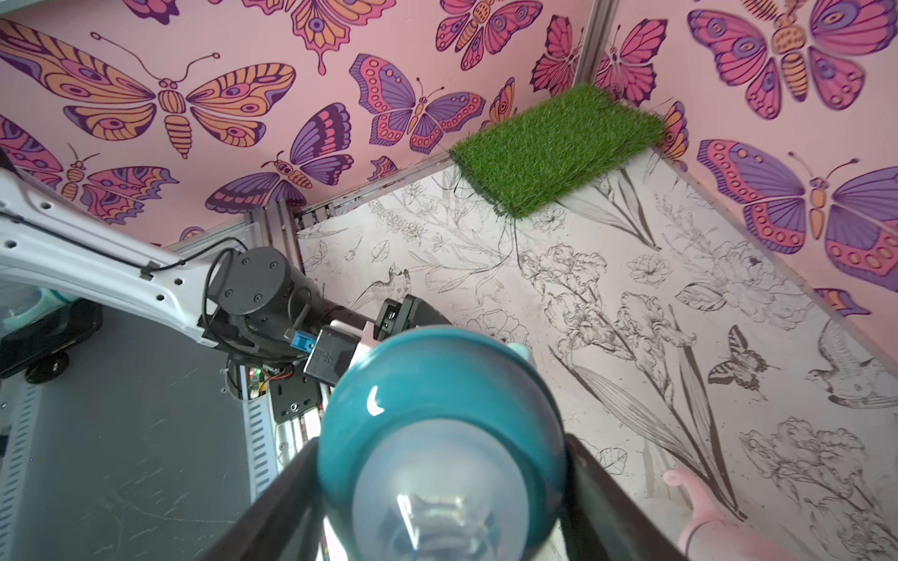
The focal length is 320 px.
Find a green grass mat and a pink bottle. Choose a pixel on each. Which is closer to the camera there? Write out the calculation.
Green grass mat: pixel (553, 145), depth ~ 59.7 cm
Pink bottle: pixel (705, 535), depth ~ 25.6 cm
Comparison: 25.6 < 59.7
Closer to the camera: pink bottle
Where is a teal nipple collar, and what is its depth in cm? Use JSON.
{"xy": [437, 388], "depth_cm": 7.1}
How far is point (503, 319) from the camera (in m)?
0.50
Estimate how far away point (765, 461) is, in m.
0.39
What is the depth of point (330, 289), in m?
0.57
